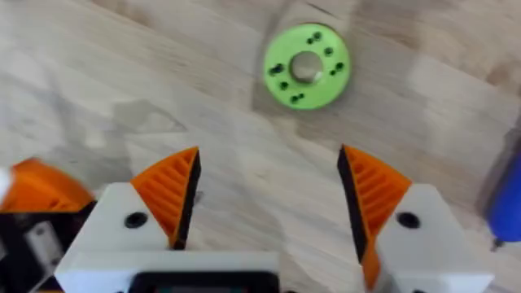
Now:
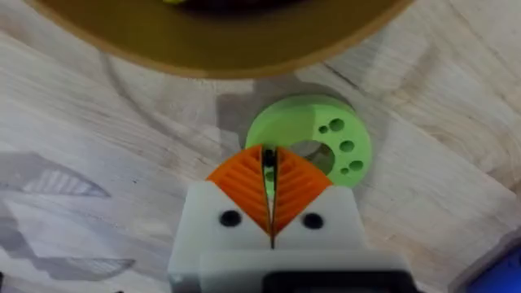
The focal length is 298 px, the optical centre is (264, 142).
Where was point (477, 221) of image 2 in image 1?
[472, 121]
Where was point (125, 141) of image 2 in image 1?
[195, 82]
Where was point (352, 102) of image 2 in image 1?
[331, 26]
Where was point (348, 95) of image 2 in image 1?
[327, 22]
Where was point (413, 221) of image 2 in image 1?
[412, 127]
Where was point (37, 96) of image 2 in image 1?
[148, 58]
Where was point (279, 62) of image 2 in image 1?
moved
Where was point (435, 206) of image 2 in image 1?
[426, 109]
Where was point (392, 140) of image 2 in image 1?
[369, 51]
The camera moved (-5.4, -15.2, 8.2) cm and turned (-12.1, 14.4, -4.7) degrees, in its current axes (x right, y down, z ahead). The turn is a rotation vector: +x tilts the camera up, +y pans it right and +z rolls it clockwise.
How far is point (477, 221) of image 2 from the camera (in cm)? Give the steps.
Match in image 1: (472, 121)
Lens distortion: small
Without the rotation = (472, 121) rotated by (12.1, -14.4, 4.7) degrees = (383, 75)
Shift in y = 75 - 221 = -146 px
Pixels from centre = 75 - 142 = -67 px
Depth = (focal length * move down - pixels from centre * move ahead) / shift = (298 * (-15.2) - (-67) * 8.2) / (-146) = (-4529.6 - (-549.4)) / (-146) = -3980.2 / (-146) = 27.3 cm
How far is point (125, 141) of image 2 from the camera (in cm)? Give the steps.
Match in image 1: (195, 82)
Lens distortion: small
Without the rotation = (195, 82) rotated by (12.1, -14.4, 4.7) degrees = (109, -8)
Shift in y = -8 - 141 = -149 px
Pixels from centre = -8 - 142 = -150 px
Depth = (focal length * move down - pixels from centre * move ahead) / shift = (298 * (-15.2) - (-150) * 8.2) / (-149) = (-4529.6 - (-1230)) / (-149) = -3299.6 / (-149) = 22.1 cm
